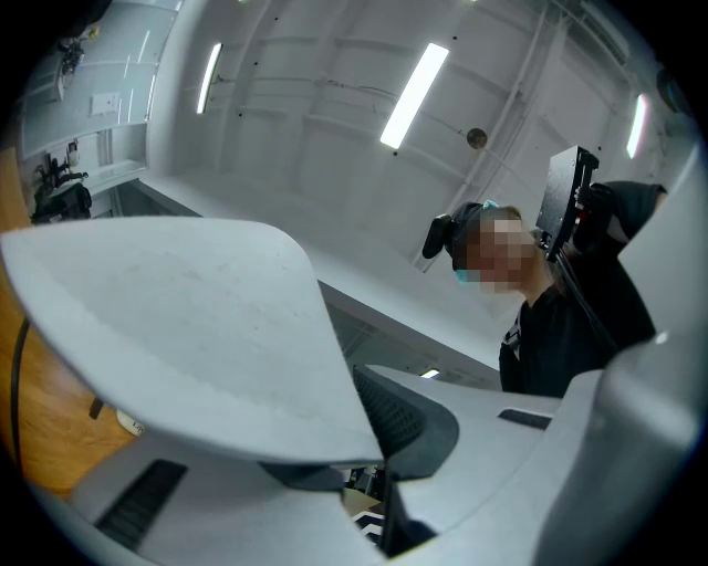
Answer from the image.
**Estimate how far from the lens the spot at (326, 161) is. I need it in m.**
Looks like 2.135 m.

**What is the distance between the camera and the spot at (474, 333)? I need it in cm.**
179.5 cm or so.

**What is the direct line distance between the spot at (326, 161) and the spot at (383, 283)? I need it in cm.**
Just about 196.1 cm.

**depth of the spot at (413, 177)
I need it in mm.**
Close to 1894 mm.

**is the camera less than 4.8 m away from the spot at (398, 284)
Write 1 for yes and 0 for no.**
1

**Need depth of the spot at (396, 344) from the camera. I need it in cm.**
I'd say 330.9 cm.

